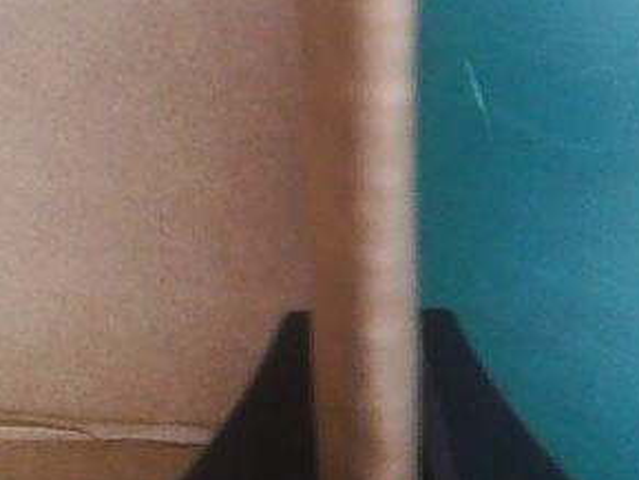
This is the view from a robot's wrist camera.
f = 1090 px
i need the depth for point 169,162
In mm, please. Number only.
173
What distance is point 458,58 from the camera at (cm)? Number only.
16.2
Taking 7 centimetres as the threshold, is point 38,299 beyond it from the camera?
Yep
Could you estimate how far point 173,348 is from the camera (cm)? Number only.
18.3
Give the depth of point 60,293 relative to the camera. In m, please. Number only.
0.182
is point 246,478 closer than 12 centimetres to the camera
Yep
